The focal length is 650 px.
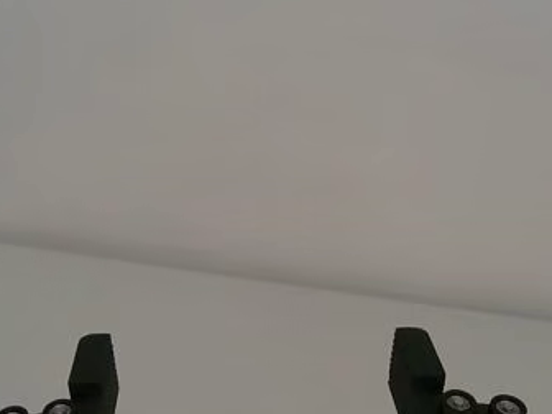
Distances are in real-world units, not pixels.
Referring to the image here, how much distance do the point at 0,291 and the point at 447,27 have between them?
13.38 inches

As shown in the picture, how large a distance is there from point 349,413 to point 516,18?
0.255 meters

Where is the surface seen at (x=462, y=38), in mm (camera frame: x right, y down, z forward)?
(113, -102, 416)

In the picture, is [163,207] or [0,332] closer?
[0,332]

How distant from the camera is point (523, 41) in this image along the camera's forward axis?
1.356 ft

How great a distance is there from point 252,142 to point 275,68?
5.5cm

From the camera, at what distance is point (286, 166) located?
0.470m

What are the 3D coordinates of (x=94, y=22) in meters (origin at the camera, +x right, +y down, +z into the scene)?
(-0.125, -0.126, 0.449)

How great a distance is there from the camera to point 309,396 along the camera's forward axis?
369mm

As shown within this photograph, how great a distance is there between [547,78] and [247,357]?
0.829ft

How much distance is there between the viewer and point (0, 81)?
48.5cm

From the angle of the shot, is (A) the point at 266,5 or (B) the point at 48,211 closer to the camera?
(A) the point at 266,5

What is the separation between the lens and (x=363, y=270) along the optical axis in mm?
498

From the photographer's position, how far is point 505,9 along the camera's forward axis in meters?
0.410

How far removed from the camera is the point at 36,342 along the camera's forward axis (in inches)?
15.28

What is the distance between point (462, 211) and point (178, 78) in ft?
0.714

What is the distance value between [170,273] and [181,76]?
0.141m

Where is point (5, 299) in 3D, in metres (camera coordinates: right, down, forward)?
(-0.185, 0.063, 0.425)

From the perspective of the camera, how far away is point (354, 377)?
38.8cm

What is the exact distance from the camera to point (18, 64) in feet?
1.563
